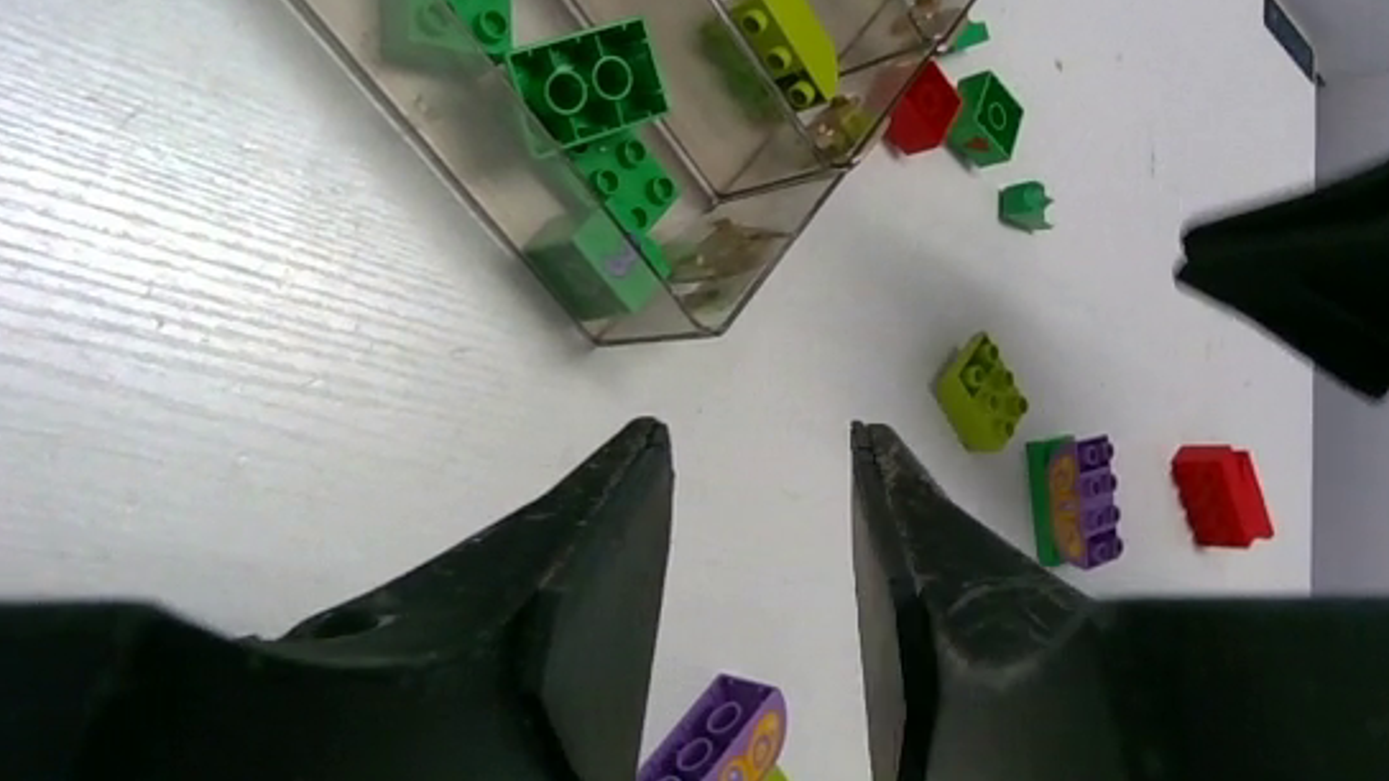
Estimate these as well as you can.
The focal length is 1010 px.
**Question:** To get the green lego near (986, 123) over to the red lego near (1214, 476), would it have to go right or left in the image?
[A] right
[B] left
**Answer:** A

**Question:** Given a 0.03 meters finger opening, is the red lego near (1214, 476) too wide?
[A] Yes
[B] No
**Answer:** A

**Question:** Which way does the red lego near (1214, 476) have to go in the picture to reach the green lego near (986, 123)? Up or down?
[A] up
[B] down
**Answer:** A

